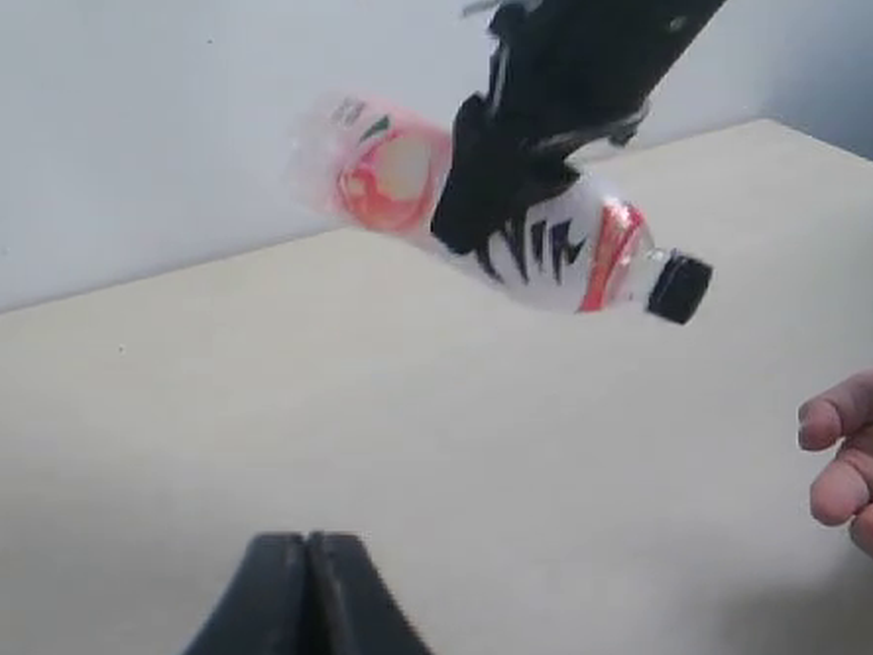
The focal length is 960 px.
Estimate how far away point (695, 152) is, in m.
0.923
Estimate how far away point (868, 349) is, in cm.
66.1
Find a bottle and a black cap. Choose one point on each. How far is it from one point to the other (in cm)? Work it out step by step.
Bottle: at (577, 252), depth ~ 37.5 cm
Black cap: at (683, 286), depth ~ 37.5 cm
Difference in the image plane ~ 4.3 cm
Depth difference = 37.5 - 37.5 = 0.0 cm
Distance = sqrt(difference in the image plane**2 + depth difference**2) = sqrt(4.3**2 + 0.0**2) = 4.3 cm
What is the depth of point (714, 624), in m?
0.466
